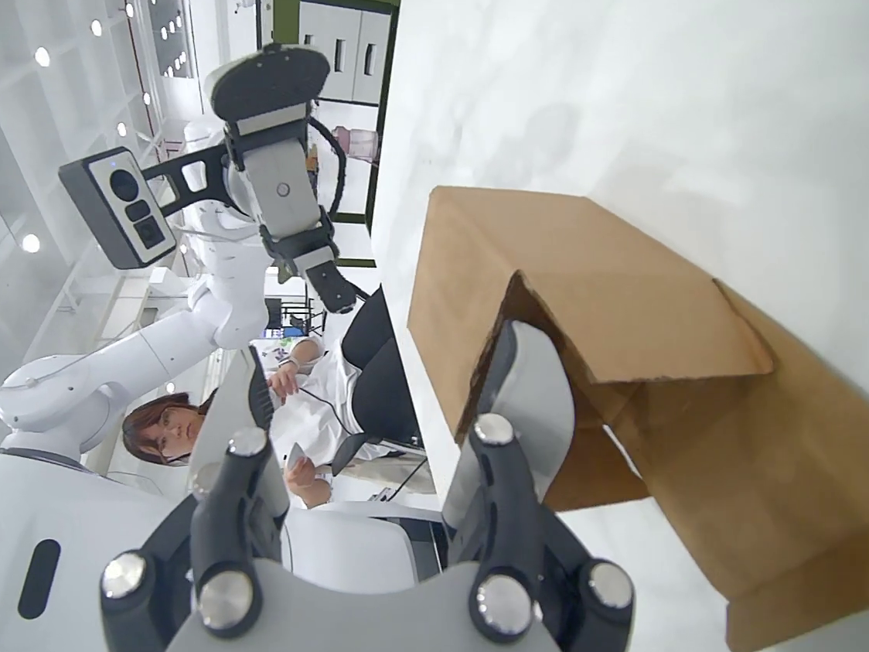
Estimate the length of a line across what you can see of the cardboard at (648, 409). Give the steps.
Physical size ≈ 9.3 cm
Edges: (573, 508), (736, 294)
Size in the image = √((736 − 573)² + (508 − 294)²) = 269 px
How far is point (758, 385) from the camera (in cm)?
10.6
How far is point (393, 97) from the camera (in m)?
0.481
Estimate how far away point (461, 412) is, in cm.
13.6
